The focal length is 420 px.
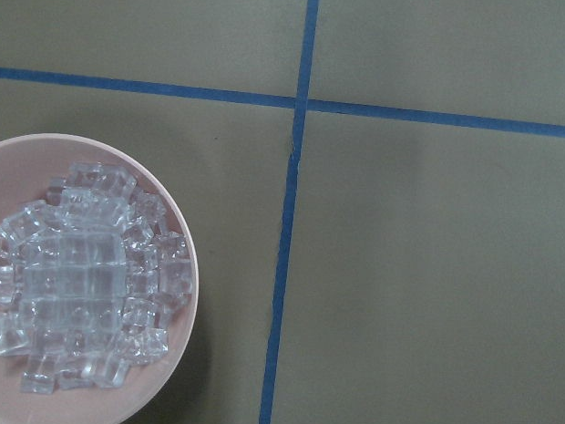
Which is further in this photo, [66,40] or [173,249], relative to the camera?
[66,40]

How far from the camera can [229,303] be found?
368 millimetres

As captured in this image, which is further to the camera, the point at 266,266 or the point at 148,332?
the point at 266,266

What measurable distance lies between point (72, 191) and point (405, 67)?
29.5 cm

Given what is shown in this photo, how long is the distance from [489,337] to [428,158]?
16.4 cm

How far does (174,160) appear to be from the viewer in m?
0.373

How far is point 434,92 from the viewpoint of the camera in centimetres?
37.3

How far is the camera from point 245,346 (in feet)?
1.202

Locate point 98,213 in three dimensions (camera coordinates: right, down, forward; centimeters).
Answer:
(-13.6, 0.1, 31.1)

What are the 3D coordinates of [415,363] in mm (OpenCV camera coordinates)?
(114, 130, 364)

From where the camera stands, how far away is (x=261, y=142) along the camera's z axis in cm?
37.3

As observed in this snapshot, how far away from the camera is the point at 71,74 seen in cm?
37.8

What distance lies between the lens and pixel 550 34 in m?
0.374

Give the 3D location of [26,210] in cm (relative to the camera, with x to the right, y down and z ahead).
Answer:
(-19.2, -0.1, 31.5)

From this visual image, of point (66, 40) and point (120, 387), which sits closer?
point (120, 387)

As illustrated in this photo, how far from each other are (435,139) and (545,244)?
132 millimetres

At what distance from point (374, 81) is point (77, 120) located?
0.267 meters

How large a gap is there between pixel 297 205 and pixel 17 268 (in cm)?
22.4

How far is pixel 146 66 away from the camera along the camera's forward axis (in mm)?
377

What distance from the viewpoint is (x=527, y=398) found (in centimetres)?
36.2

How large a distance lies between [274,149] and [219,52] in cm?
10.1
